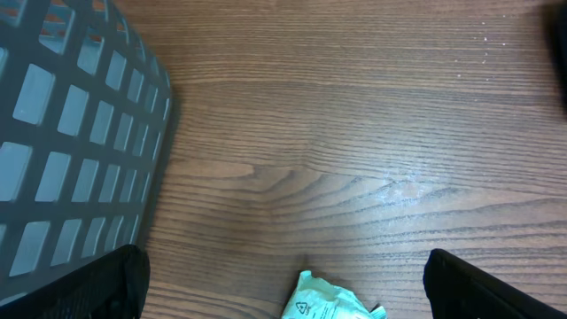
**From the wrist cam's point of view, where is the green packet relative to the gripper's aim, horizontally and vertically? Use a full sentence.**
In the wrist camera view, aligning the jaws with the green packet takes a move of 1.2 inches right and 5.2 inches down.

**Measured only along the gripper's pointing direction, how far away from the fingertips is the green packet? Use a full sentence.**
The gripper's remaining advance to be level with the green packet is 3.5 inches.

